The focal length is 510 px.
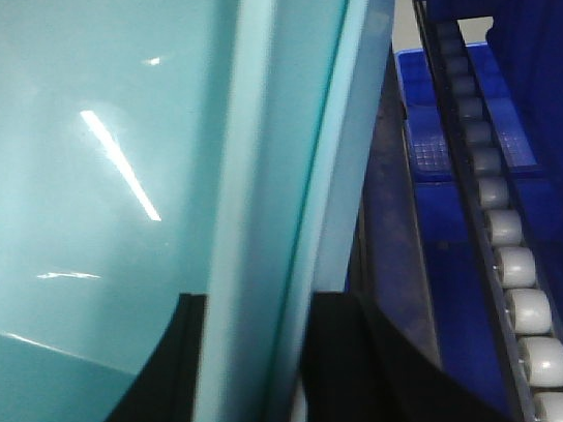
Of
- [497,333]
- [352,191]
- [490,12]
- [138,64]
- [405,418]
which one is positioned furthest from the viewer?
[490,12]

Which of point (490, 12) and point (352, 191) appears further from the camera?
point (490, 12)

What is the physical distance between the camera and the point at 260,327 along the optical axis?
0.088 m

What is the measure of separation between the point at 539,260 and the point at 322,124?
327 millimetres

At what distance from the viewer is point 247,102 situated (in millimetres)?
82

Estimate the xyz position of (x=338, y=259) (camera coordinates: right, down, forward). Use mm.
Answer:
(16, 13, 143)

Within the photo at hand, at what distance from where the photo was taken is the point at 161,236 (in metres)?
0.208

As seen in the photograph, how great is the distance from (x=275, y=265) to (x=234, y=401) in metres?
0.024

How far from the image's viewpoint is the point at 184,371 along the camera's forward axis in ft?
0.270

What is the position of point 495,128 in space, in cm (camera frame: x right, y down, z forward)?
(18.6, -7.2, 45.0)

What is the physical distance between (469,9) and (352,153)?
473mm

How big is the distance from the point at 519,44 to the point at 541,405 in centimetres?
31.7

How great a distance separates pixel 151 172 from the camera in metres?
0.205

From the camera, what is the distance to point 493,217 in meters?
0.402

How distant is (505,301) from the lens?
0.363 m

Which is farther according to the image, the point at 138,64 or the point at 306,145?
the point at 138,64

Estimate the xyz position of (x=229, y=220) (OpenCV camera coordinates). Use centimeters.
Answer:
(-0.8, 0.2, 8.2)

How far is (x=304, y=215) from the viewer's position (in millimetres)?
104

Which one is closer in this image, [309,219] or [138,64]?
[309,219]

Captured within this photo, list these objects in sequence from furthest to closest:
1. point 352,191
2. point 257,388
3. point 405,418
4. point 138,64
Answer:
point 138,64, point 352,191, point 257,388, point 405,418

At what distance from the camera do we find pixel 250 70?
82 millimetres

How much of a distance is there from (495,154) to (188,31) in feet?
1.037

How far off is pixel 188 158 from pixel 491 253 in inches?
10.57
